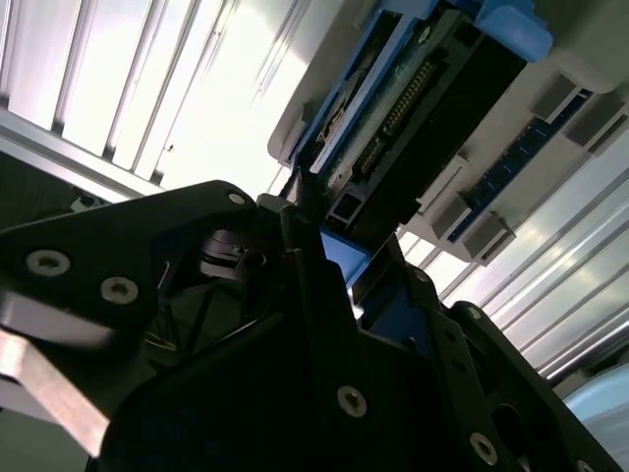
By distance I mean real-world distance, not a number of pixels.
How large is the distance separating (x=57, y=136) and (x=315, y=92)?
0.664 feet

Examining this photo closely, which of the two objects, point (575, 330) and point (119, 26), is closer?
point (119, 26)

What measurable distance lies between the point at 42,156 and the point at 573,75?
1.141ft

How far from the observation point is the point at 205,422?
0.06m

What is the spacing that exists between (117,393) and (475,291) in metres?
0.36

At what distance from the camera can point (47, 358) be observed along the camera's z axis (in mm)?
62

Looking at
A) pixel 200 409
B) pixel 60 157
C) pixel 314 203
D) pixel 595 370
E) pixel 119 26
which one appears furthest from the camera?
pixel 595 370

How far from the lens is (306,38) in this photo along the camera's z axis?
0.848 ft

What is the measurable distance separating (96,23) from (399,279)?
0.873 feet

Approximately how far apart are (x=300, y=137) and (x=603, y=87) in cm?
17.4

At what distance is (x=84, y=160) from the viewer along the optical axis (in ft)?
1.01

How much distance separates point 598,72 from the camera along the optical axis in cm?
13.2

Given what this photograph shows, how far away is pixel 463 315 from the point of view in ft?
0.39

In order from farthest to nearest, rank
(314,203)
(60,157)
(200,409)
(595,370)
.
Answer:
(595,370), (60,157), (314,203), (200,409)

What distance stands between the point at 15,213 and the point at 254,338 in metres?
1.54

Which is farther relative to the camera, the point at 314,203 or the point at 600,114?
the point at 600,114

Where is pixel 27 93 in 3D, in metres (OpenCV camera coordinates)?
(-0.210, -0.102, 0.282)

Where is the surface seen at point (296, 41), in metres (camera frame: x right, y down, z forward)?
(-0.011, -0.128, 0.260)

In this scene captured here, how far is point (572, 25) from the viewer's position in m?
0.13

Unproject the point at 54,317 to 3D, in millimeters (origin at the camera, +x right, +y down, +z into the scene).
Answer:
(-41, 13, 62)

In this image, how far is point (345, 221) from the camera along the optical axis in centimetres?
12.8

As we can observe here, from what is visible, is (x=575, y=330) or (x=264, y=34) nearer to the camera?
(x=264, y=34)

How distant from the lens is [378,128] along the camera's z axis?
12.1cm
